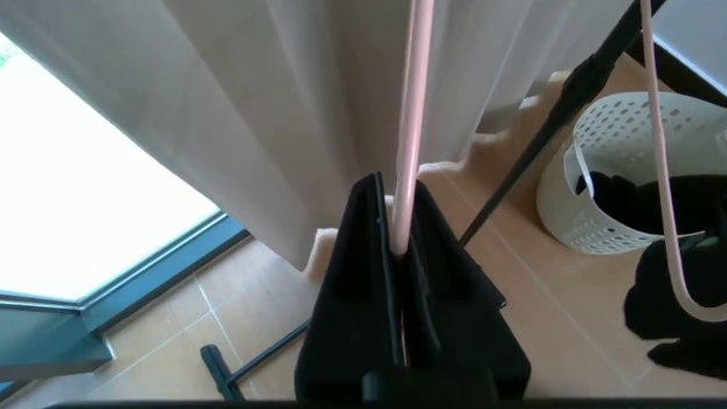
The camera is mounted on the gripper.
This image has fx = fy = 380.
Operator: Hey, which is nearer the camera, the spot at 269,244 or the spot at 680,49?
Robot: the spot at 269,244
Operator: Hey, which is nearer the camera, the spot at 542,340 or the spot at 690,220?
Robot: the spot at 690,220
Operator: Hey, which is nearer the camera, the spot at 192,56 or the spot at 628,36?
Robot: the spot at 628,36
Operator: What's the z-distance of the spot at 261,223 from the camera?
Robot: 728 millimeters
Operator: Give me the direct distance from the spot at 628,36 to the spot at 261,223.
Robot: 610 millimeters
